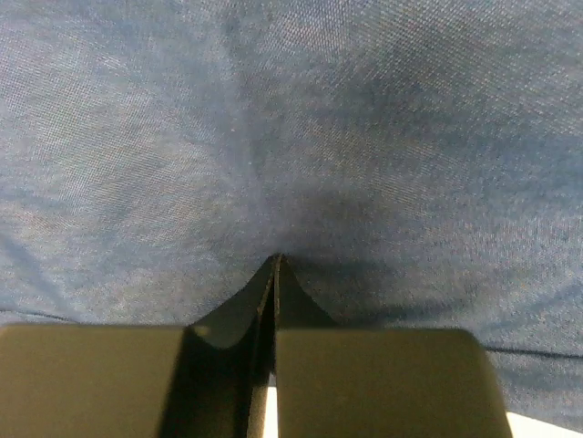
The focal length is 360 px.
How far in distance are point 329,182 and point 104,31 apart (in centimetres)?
8.5

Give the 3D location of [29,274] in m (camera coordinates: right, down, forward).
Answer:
(-0.126, 0.024, 0.170)

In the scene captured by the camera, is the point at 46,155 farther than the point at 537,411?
No

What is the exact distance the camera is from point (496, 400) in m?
0.03

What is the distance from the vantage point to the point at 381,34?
9.9cm

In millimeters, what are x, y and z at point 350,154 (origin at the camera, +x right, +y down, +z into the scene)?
(19, -23, 118)

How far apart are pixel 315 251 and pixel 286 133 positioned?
47 mm

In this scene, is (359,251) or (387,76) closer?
(387,76)

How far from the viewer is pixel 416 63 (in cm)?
10.2

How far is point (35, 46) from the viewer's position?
0.11 meters

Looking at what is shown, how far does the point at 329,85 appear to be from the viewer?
0.354ft

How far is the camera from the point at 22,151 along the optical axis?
0.14m

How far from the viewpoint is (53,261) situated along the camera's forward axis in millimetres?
163

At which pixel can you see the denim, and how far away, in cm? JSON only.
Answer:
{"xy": [291, 137], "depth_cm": 11.8}

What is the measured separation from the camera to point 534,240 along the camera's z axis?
0.12 m

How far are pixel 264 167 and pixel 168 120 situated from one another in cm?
3.6

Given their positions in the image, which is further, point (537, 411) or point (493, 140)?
point (537, 411)

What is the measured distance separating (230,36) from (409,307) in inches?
4.71
